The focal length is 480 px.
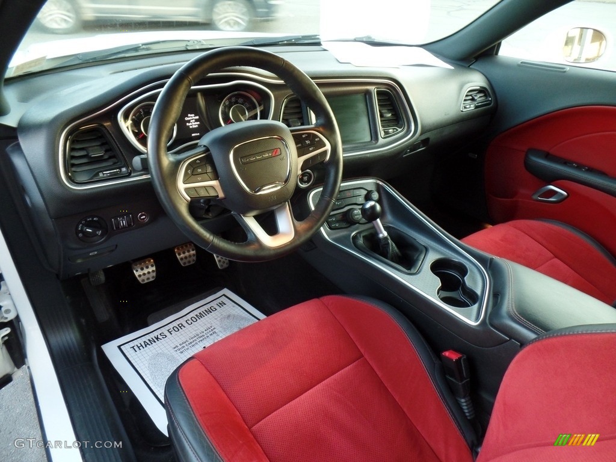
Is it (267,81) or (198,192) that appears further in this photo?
(267,81)

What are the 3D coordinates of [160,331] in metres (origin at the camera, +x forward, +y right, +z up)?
(1.66, -0.51, -0.35)

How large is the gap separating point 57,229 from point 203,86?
51 cm

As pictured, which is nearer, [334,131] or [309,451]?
[309,451]

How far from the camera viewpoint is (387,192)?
1.64 metres

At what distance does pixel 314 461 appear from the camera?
2.92ft

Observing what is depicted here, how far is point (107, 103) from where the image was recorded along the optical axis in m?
1.13

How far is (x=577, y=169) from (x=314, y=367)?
4.62 feet

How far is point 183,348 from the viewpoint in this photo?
1.60 meters

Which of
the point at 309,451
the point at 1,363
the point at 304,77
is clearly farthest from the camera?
the point at 1,363

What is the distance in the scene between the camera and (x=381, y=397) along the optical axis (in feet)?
3.39

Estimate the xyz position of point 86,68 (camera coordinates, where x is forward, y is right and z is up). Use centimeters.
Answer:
(147, -68, 50)

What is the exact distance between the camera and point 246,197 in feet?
3.45

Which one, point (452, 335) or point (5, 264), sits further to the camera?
point (5, 264)

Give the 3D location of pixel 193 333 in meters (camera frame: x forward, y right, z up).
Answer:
(1.66, -0.40, -0.35)

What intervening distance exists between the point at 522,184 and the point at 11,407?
81.5 inches

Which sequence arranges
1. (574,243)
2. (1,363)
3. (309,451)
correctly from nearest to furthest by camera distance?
(309,451)
(1,363)
(574,243)

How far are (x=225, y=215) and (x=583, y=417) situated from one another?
1104 mm

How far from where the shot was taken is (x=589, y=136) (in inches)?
71.2

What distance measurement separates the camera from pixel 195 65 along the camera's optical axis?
0.97m

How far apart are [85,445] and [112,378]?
0.27 m

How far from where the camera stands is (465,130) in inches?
81.6

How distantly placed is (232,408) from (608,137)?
1.64 m
